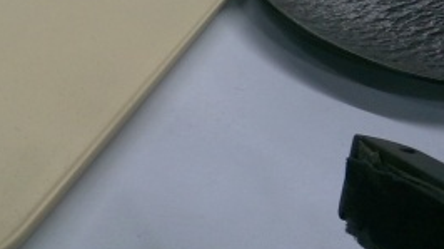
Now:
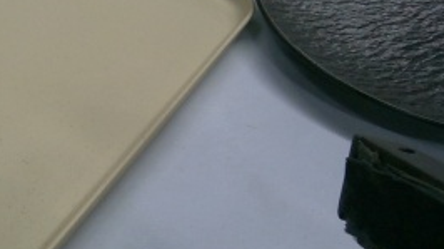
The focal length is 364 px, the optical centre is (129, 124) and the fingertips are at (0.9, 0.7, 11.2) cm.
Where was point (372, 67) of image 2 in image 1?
[357, 29]
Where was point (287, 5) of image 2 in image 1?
out of view
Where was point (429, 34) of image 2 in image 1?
out of view
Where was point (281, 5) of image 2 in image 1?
out of view
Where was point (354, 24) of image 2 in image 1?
out of view
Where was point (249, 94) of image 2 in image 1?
[236, 58]
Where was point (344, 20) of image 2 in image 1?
out of view
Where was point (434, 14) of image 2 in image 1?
out of view
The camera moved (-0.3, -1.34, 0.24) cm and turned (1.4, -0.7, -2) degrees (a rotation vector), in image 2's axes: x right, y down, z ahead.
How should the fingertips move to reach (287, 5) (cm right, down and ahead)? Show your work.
Match in image 1: out of view, so can't triangulate
Estimated depth ~ 24.3 cm
Right of the camera = (x - centre x) * depth / focal length = (287 - 129) * 24.3 / 364 = 10.5 cm
Down from the camera = (y - centre y) * depth / focal length = (5 - 124) * 24.3 / 364 = -7.9 cm
Offset = (right, down, depth) - fingertips = (10.5, -7.9, 24.3) - (0.9, 0.7, 11.2) = (9.6, -8.6, 13.1) cm
Between the fingers? no
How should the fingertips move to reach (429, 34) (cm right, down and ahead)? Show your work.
Match in image 1: out of view, so can't triangulate
Estimated depth ~ 23.8 cm
Right of the camera ~ 19.9 cm
Down from the camera ~ -6.0 cm
Offset = (right, down, depth) - fingertips = (19.9, -6.0, 23.8) - (0.9, 0.7, 11.2) = (19.0, -6.7, 12.6) cm
Between the fingers? no
